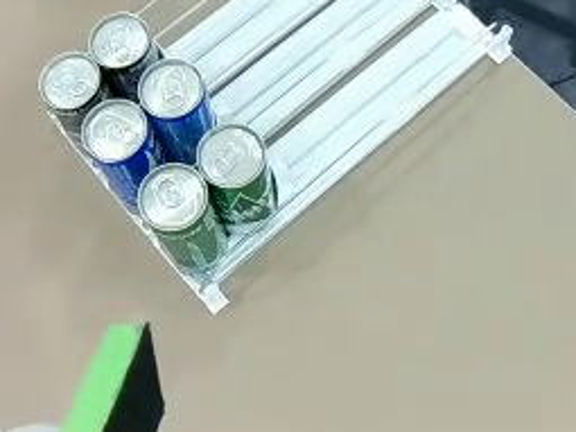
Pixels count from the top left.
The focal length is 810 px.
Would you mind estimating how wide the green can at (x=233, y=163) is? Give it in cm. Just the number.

4.5

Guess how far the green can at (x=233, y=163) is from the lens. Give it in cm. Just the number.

59.1

